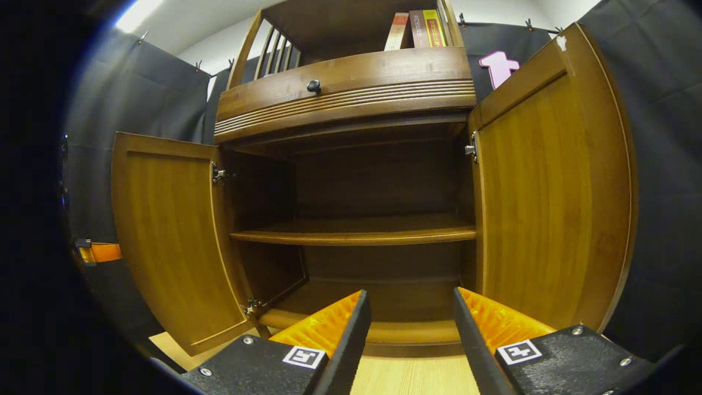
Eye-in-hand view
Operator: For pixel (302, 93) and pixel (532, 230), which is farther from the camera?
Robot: Pixel (302, 93)
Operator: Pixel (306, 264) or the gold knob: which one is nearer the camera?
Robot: Can't see any gold knob
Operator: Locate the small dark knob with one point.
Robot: (312, 85)
